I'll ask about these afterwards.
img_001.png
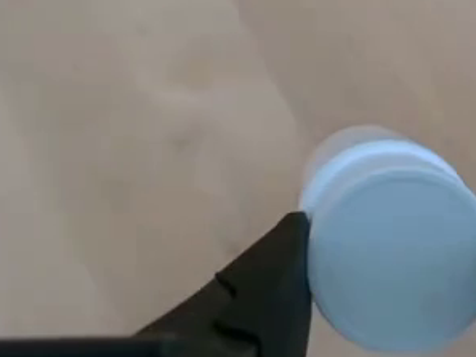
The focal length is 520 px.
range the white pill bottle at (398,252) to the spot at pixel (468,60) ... 14.0 cm
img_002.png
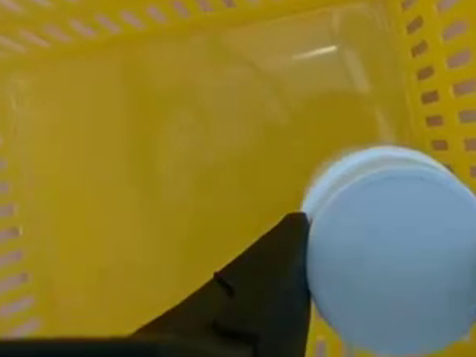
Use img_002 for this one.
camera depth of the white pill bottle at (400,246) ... 8.7 cm
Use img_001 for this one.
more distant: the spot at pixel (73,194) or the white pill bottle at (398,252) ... the spot at pixel (73,194)
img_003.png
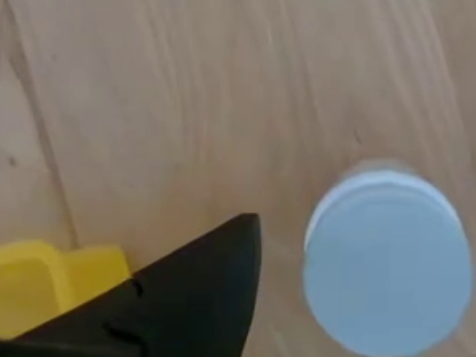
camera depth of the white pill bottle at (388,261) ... 11.2 cm
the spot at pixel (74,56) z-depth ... 19.4 cm
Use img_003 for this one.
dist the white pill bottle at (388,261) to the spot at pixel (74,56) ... 13.6 cm
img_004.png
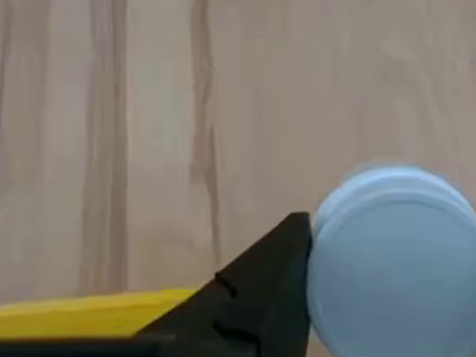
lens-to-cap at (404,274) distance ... 9.3 cm
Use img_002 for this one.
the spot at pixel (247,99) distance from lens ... 16.6 cm
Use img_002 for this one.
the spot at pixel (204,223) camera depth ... 17.6 cm
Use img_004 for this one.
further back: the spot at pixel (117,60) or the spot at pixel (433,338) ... the spot at pixel (117,60)
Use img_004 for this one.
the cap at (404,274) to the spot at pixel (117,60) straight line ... 24.7 cm
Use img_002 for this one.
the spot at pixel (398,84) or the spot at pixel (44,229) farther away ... the spot at pixel (44,229)
